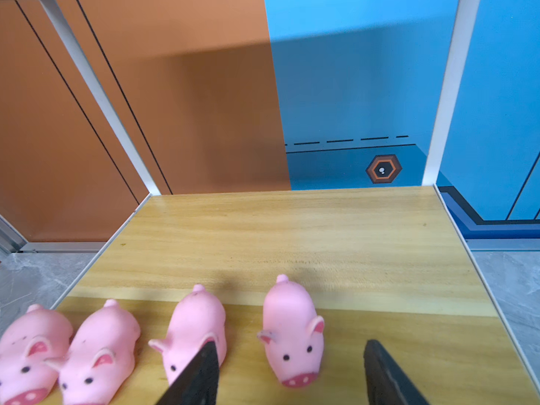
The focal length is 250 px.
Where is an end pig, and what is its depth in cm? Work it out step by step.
Position in the image: (293, 338)
Edge pixels: (262, 325), (323, 338)
Size in pixels = sqrt((323 - 262)**2 + (338 - 325)**2) = 62 px
Real size ~ 3.1 cm
Depth = focal length * real size / size in pixels = 250 * 3.1 / 62 = 12.5 cm
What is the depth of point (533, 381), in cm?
11.5
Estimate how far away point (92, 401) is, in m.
0.120
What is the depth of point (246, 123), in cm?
33.1
